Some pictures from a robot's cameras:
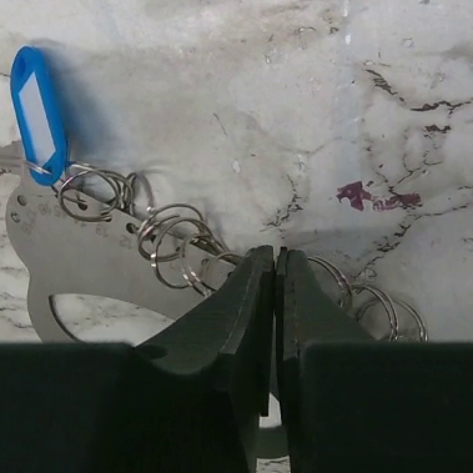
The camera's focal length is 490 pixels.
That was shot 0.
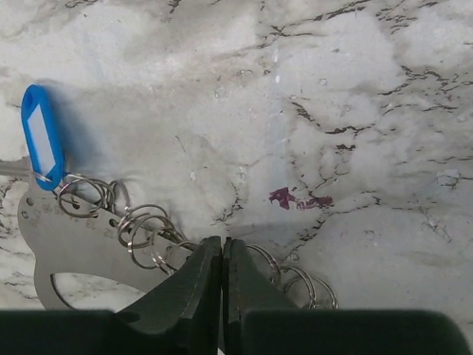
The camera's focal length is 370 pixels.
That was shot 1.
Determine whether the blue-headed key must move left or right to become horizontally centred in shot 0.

right

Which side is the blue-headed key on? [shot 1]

left

